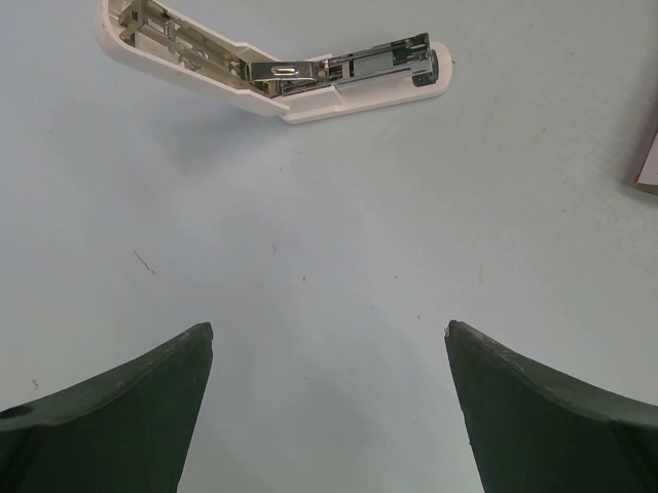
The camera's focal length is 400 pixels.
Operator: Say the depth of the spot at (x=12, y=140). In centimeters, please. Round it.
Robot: 33 centimeters.
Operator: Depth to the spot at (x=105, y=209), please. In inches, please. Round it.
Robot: The camera is 12 inches from the spot at (x=105, y=209).
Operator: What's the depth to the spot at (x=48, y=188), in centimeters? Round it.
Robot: Roughly 32 centimeters from the viewpoint.
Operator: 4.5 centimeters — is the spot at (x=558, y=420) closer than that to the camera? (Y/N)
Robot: N.
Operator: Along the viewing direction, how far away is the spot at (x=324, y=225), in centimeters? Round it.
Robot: About 25 centimeters.
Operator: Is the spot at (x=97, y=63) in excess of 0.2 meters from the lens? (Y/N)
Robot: Y.
